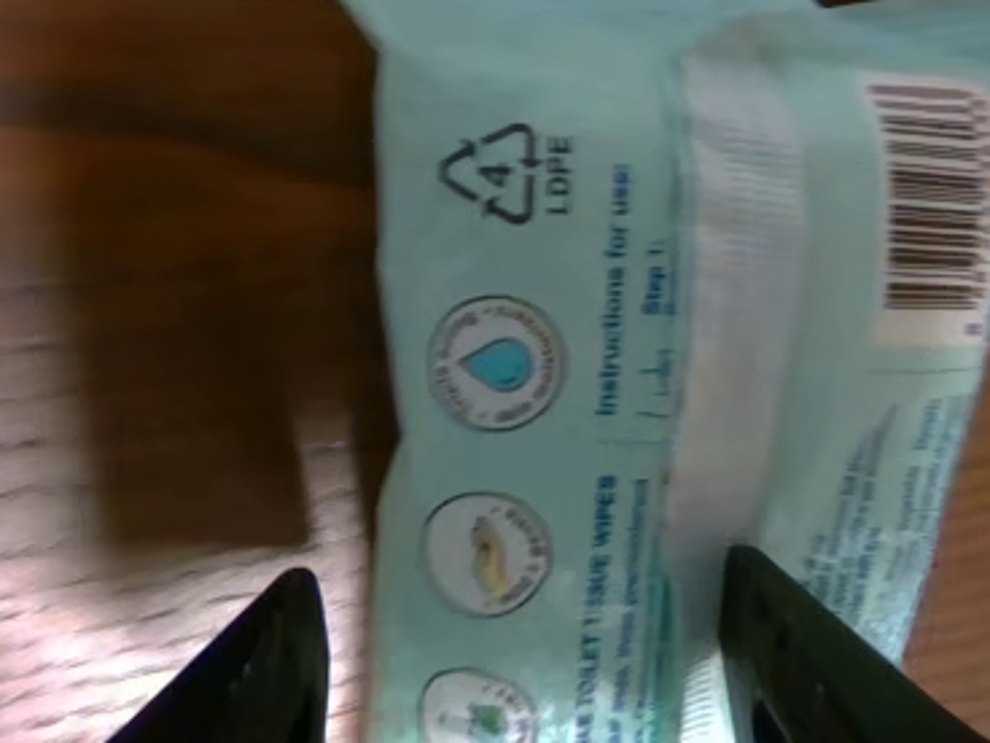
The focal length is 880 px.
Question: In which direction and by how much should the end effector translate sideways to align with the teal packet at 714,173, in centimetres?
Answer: 2.2 cm to the right

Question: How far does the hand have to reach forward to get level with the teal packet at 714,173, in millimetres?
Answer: ~14 mm

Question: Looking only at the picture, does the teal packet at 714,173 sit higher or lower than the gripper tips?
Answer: higher

